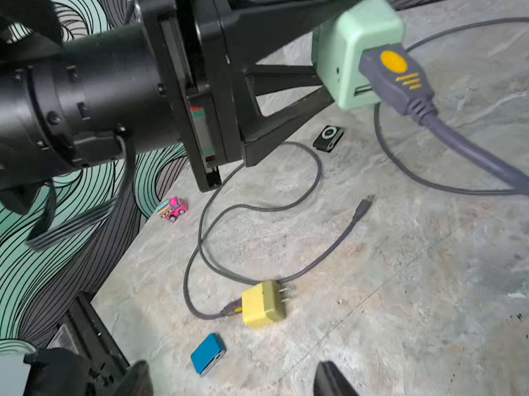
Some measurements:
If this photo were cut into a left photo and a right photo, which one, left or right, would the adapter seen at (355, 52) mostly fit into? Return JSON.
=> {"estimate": "right"}
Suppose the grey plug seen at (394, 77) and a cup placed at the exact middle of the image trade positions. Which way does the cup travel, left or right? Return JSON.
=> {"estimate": "right"}
